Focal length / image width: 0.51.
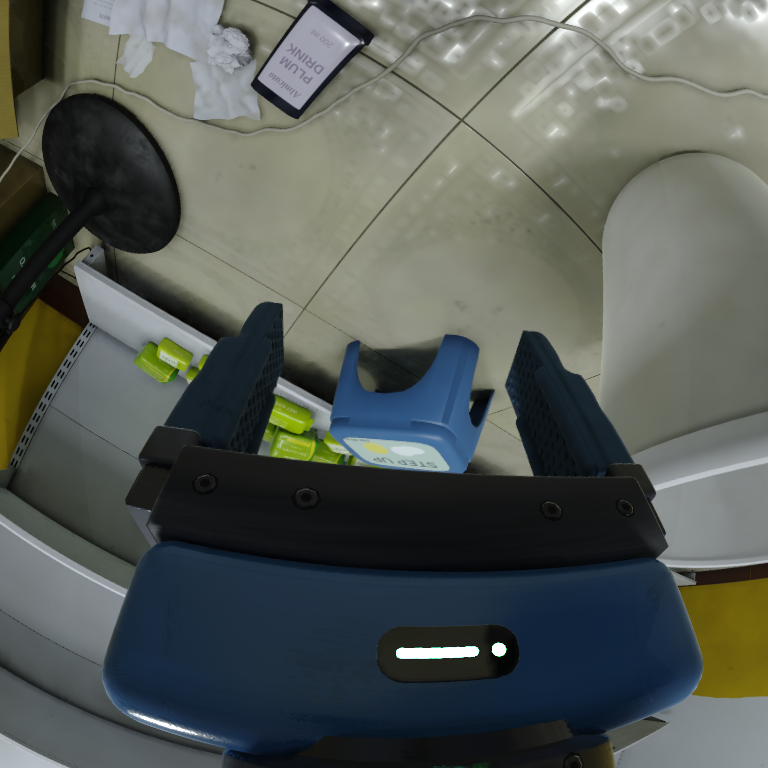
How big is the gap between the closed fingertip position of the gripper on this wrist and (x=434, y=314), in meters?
0.542

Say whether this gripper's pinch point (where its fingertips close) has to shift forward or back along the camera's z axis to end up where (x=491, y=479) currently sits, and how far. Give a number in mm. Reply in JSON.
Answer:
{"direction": "back", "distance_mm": 84}

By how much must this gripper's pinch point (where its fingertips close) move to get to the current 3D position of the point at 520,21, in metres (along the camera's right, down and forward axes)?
(0.128, -0.343, 0.094)

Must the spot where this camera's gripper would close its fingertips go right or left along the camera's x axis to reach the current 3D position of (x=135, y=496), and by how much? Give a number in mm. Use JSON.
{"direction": "left", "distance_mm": 57}

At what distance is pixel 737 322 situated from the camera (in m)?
0.167

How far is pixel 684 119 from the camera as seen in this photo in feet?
0.851

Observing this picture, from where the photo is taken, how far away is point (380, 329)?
761 millimetres

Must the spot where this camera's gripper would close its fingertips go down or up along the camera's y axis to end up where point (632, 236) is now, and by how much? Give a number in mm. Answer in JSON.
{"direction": "up", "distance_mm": 130}

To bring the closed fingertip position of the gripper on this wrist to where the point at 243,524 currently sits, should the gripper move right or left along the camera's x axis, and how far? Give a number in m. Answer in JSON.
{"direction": "left", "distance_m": 0.029}

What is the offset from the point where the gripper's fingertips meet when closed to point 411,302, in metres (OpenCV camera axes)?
(0.041, -0.127, 0.516)

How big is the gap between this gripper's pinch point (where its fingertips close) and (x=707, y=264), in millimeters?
246

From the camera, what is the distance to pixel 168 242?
0.667 metres

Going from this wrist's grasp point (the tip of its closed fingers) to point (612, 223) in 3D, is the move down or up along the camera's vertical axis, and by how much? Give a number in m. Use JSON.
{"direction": "up", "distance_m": 0.170}

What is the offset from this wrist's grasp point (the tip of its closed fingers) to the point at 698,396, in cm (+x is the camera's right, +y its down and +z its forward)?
(17.5, 2.2, 2.1)

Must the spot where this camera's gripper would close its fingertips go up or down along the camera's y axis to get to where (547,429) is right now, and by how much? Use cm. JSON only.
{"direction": "down", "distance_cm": 3.0}

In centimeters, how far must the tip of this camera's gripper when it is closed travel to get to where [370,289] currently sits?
54.0

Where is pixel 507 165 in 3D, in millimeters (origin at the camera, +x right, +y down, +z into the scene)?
(149, -264, 401)

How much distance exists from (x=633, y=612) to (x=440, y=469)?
72.4 centimetres

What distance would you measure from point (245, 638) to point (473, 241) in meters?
0.552

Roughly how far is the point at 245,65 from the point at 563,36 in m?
0.366
